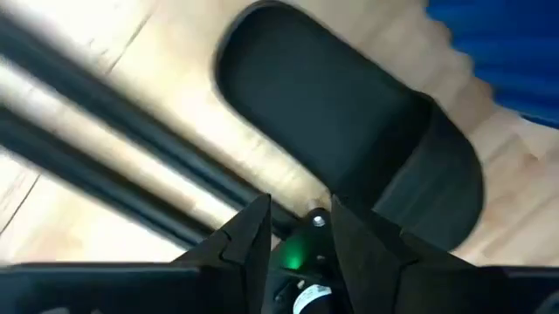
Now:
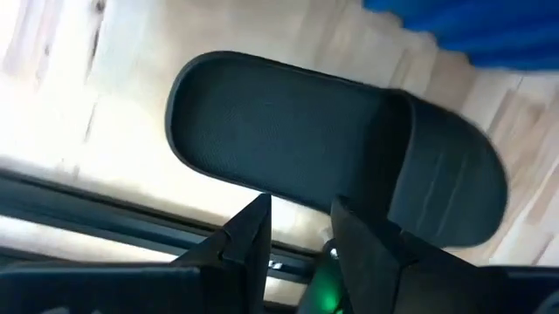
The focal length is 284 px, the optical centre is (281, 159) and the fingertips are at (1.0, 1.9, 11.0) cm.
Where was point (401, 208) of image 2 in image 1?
[388, 204]
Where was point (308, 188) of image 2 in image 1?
[316, 155]
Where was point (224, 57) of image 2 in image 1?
[288, 8]
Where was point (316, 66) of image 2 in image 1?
[364, 49]
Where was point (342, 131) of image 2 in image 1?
[365, 115]
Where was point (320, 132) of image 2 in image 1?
[346, 109]
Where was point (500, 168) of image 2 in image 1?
[482, 196]
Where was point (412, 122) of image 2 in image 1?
[428, 128]
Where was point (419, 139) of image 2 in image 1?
[427, 147]
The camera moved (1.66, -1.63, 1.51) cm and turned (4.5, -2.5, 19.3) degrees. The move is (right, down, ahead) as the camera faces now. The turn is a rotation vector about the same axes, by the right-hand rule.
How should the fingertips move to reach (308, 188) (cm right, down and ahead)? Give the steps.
Same point in image 1: (316, 155)
Lens distortion: small
With the camera's turn undone = (316, 155) rotated by (-4.5, 2.5, -19.3) degrees = (329, 163)
Parallax in y = 163 - 188 = -25 px
Pixels from centre = 163 - 159 = 4 px
Depth = (focal length × move down - pixels from centre × move ahead) / parallax = (284 × (-1.63) - 4 × 1.51) / (-25) = (-462.92 - 6.04) / (-25) = -468.96 / (-25) = 18.8 cm
Right of the camera = (x - centre x) × depth / focal length = (308 - 281) × 18.8 / 284 = 1.8 cm
Down from the camera = (y - centre y) × depth / focal length = (188 - 159) × 18.8 / 284 = 1.9 cm
Offset = (right, down, depth) - fingertips = (1.8, 1.9, 18.8) - (1.0, 1.9, 11.0) = (0.8, 0.0, 7.8) cm
Would the fingertips close on that exact spot? no
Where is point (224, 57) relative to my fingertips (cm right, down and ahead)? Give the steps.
Same point in image 1: (288, 8)
Lens distortion: small
With the camera's turn undone = (288, 8) rotated by (-4.5, 2.5, -19.3) degrees = (255, 39)
Parallax in x = 255 - 224 = 31 px
Pixels from centre = 255 - 281 = -26 px
Depth = (focal length × move right - pixels from centre × move ahead) / parallax = (284 × 1.66 - (-26) × 1.51) / 31 = (471.44 - (-39.26)) / 31 = 510.7 / 31 = 16.5 cm
Right of the camera = (x - centre x) × depth / focal length = (224 - 281) × 16.5 / 284 = -3.3 cm
Down from the camera = (y - centre y) × depth / focal length = (57 - 159) × 16.5 / 284 = -5.9 cm
Offset = (right, down, depth) - fingertips = (-3.3, -5.9, 16.5) - (1.0, 1.9, 11.0) = (-4.3, -7.8, 5.5) cm
Would the fingertips close on that exact spot? no
